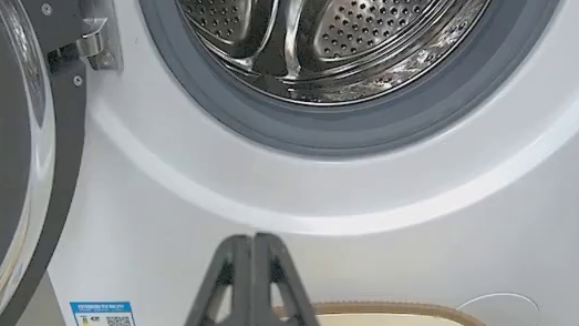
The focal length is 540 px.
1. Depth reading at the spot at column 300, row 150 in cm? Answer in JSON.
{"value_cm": 51.0}
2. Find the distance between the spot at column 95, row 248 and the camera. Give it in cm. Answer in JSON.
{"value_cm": 53.3}
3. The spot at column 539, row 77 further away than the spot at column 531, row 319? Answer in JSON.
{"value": false}
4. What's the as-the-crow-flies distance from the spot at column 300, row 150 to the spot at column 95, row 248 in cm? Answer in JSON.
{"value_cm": 22.9}
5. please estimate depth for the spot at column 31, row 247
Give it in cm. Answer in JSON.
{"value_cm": 28.5}
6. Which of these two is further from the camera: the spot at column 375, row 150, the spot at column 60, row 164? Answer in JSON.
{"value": "spot at column 375, row 150"}
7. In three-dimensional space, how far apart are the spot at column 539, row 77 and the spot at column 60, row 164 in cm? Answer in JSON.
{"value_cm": 40.2}
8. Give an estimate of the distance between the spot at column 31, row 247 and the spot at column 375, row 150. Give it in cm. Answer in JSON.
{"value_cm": 32.1}
